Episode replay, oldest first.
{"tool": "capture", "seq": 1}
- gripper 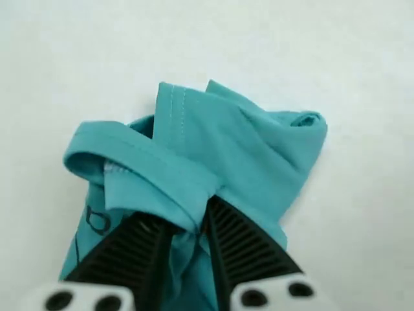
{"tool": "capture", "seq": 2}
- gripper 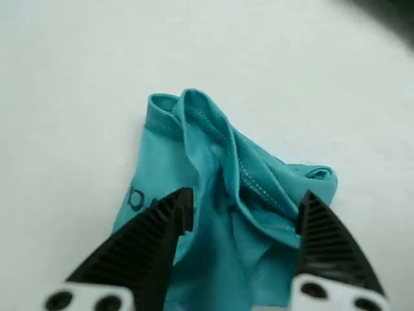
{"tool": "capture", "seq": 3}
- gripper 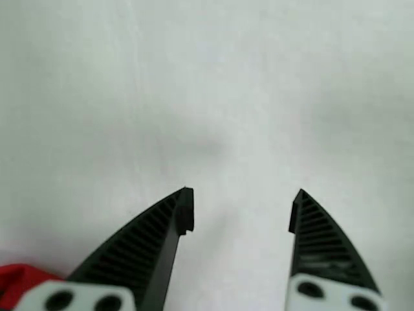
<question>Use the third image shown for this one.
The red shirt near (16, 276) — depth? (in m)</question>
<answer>Estimated at 0.181 metres.</answer>
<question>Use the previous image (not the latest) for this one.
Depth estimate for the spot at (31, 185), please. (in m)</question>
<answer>The spot at (31, 185) sits about 0.241 metres away.</answer>
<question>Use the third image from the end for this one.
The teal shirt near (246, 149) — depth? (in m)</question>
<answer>Roughly 0.149 metres.</answer>
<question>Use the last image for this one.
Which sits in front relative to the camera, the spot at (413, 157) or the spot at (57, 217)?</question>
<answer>That's the spot at (413, 157).</answer>
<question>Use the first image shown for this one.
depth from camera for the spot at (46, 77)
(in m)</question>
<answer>0.204 metres.</answer>
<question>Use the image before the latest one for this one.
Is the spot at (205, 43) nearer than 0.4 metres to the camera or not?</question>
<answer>Yes.</answer>
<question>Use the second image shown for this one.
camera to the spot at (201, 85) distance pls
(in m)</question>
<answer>The camera is 0.204 metres from the spot at (201, 85).</answer>
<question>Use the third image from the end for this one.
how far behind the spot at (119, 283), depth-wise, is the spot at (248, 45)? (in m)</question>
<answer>Roughly 0.095 metres.</answer>
